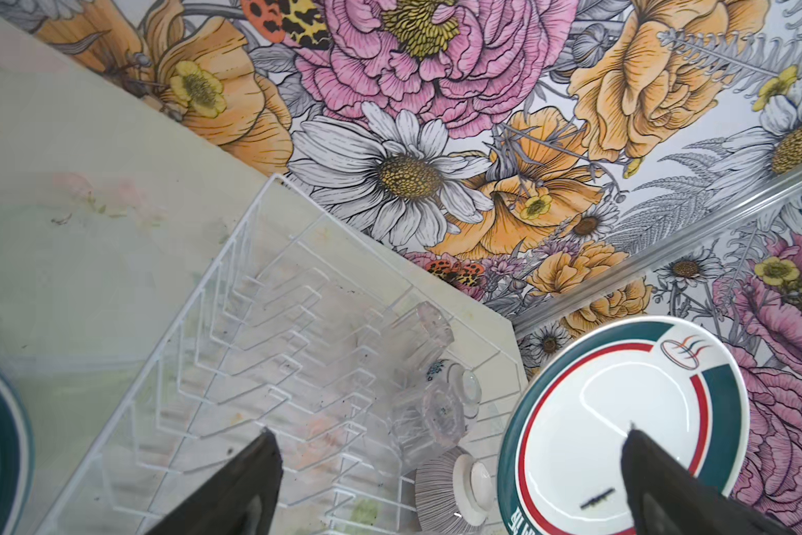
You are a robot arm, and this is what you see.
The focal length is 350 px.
> left or right of the jaws: the dish rack @ (274, 347)
Left
> left or right of the jaws: the plate @ (649, 373)
Right
> Along the gripper's pointing direction, would the dish rack @ (274, 347) lie beyond a 40 cm advance? Answer yes or no.
No
> Along the approach direction, how far is the plate @ (649, 373) past the fingertips?
11.1 cm
